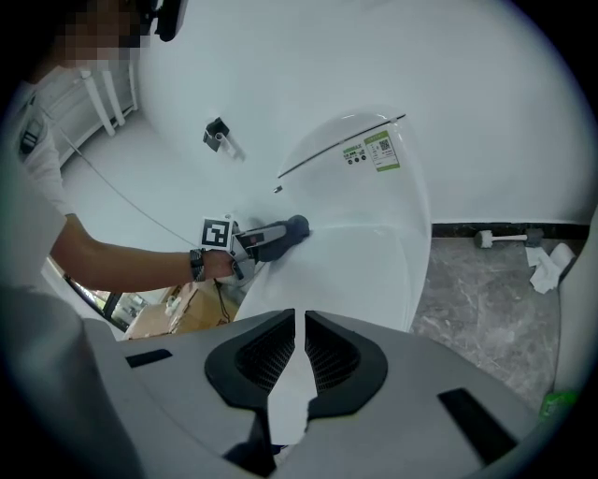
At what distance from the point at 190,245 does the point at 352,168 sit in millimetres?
1829

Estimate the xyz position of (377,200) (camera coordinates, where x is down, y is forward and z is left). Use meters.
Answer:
(-0.092, 0.286, -0.170)

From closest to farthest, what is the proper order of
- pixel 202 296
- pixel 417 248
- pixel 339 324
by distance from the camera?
pixel 339 324
pixel 417 248
pixel 202 296

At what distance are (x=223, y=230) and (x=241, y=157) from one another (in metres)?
0.828

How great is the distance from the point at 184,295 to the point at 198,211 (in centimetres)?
107.4

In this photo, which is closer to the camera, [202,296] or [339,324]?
[339,324]

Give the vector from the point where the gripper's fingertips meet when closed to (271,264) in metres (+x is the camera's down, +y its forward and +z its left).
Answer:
(0.005, 0.253, 0.070)

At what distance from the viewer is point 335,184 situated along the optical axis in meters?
0.329

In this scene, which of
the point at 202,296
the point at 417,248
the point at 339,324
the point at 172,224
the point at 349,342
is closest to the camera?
the point at 349,342

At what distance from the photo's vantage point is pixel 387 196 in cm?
26.4

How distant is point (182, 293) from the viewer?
2.742ft

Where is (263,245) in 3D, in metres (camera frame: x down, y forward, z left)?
(0.009, 0.324, 0.087)

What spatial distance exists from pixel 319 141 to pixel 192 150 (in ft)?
4.730

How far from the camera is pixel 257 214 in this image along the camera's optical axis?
1.356m

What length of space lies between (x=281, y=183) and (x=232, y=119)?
632mm

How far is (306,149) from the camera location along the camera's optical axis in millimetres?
308

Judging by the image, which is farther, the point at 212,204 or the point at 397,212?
the point at 212,204

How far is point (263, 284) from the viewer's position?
1.076 ft

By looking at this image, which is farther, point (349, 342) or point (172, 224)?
point (172, 224)

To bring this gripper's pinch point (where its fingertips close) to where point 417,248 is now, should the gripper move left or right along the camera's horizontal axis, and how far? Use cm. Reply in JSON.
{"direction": "right", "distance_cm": 23.1}

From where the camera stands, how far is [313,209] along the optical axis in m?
0.421

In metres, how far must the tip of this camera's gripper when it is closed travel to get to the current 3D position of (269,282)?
0.229

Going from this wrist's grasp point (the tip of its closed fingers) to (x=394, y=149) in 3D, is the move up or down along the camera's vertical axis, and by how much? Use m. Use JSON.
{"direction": "up", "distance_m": 0.214}

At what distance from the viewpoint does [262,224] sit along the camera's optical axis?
1.462 metres

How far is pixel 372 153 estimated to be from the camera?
9.01 inches

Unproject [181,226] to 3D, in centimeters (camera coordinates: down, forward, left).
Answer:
(-17.3, 132.9, 137.0)

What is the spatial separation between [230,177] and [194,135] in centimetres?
47.9
